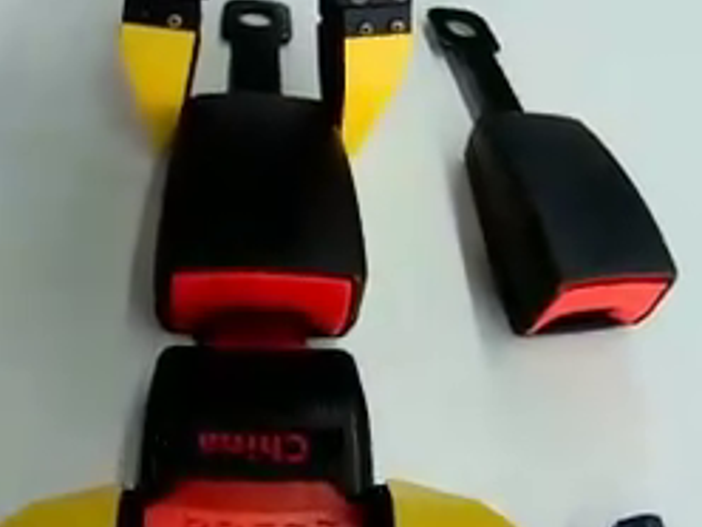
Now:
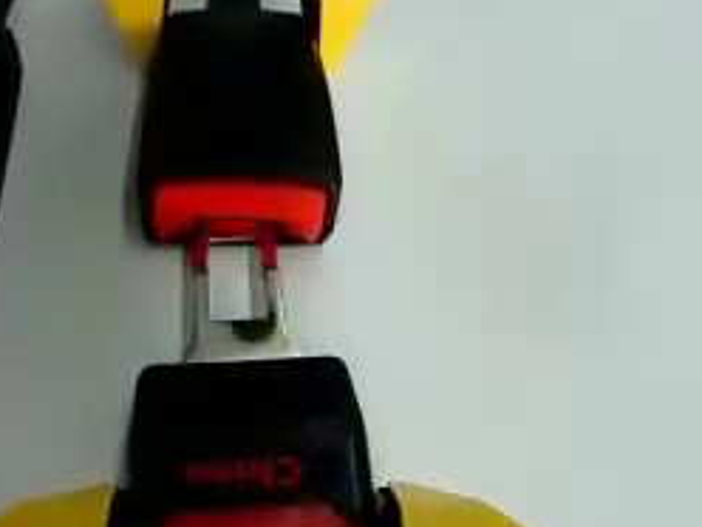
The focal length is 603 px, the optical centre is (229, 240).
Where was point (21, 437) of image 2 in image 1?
out of view
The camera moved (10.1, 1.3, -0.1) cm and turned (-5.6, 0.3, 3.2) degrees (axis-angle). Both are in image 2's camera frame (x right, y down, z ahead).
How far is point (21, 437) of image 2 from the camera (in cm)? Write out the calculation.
Same point in image 1: out of view, so can't triangulate
Depth by eye ≈ 13.3 cm
